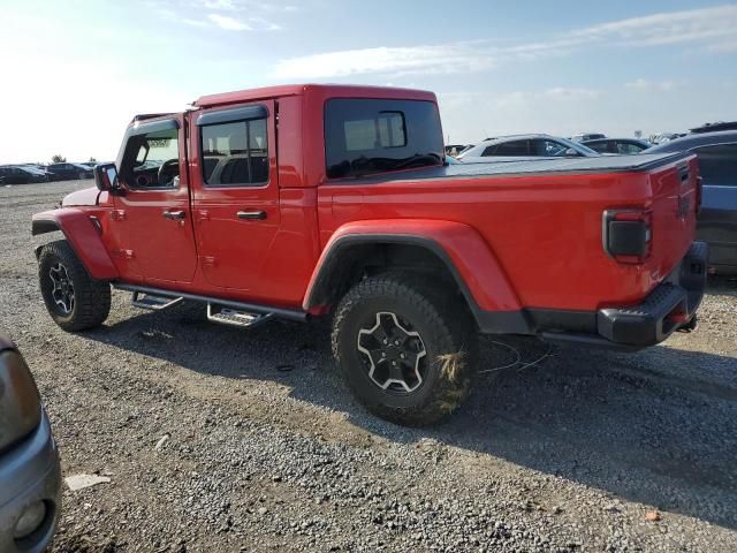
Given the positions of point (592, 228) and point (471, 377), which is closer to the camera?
point (592, 228)

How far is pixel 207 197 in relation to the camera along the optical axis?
13.9ft

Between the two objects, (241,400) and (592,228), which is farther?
(241,400)

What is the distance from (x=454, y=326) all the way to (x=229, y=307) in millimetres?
1900

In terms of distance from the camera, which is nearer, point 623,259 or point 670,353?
point 623,259

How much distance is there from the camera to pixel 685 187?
332 cm

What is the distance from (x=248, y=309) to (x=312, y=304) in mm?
771

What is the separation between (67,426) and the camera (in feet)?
12.0

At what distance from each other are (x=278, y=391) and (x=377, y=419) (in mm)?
839

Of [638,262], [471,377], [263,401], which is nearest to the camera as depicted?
[638,262]

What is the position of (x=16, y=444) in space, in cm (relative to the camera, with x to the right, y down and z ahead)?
(-118, 56, 198)

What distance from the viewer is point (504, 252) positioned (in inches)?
115

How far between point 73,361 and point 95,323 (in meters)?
0.78

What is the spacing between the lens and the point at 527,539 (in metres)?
2.46

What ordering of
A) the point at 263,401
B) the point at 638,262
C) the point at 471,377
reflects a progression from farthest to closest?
the point at 263,401
the point at 471,377
the point at 638,262

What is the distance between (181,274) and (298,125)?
67.0 inches

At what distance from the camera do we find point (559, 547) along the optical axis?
7.91ft

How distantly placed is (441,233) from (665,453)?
1.63m

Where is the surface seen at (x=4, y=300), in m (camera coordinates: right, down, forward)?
(-4.35, 0.28, 7.04)

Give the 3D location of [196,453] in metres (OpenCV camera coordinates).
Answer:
(-0.96, 0.98, 3.28)

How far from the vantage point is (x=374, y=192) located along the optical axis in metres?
3.32

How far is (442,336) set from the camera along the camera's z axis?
317 centimetres

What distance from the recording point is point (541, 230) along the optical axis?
9.13ft
